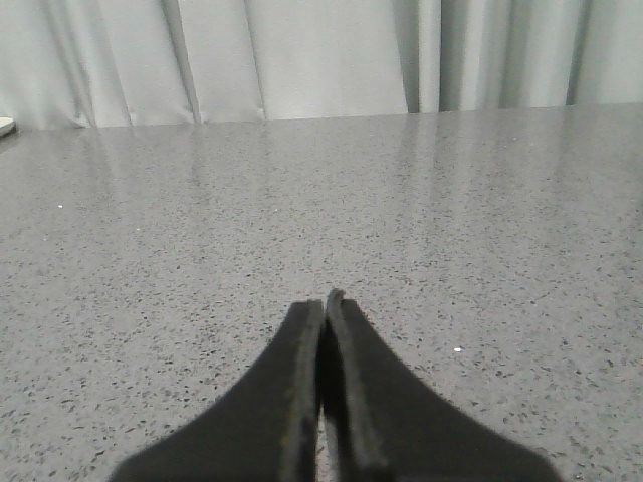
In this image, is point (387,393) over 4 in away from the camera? no
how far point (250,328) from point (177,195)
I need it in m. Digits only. 0.213
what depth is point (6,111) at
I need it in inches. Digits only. 26.4
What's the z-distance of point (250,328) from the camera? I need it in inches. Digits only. 9.9
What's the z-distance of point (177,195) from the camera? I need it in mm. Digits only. 430
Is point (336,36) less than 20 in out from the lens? no
